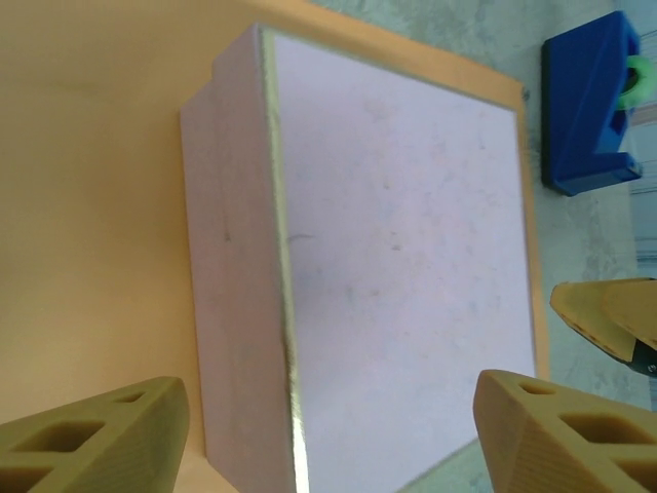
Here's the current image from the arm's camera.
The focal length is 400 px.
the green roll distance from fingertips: 42.1 centimetres
